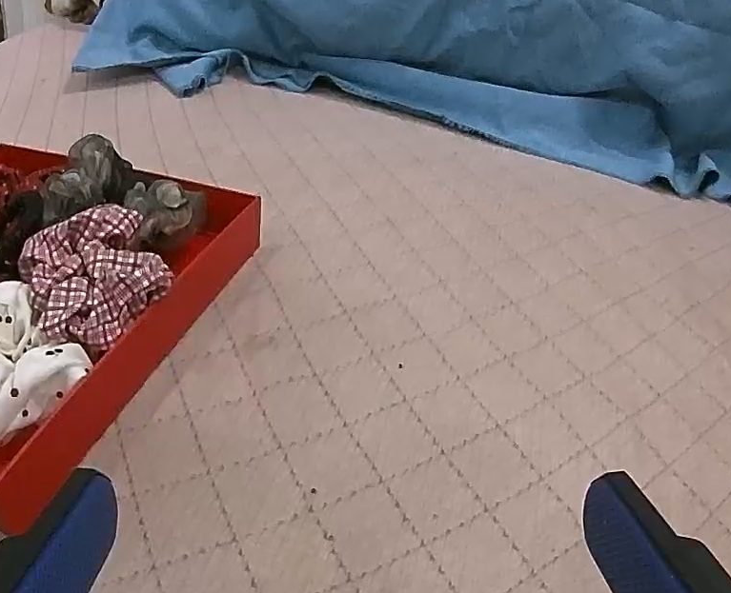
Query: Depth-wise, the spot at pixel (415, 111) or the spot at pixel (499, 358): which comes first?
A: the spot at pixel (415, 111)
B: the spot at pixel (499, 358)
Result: B
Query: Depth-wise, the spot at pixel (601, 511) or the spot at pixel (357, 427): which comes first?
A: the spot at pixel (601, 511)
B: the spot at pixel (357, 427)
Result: A
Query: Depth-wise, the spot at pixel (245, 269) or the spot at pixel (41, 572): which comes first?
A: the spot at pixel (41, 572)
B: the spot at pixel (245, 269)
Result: A
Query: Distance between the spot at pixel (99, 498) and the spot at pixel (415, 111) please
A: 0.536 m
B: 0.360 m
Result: A
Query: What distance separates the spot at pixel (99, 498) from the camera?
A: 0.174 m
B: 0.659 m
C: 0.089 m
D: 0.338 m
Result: C
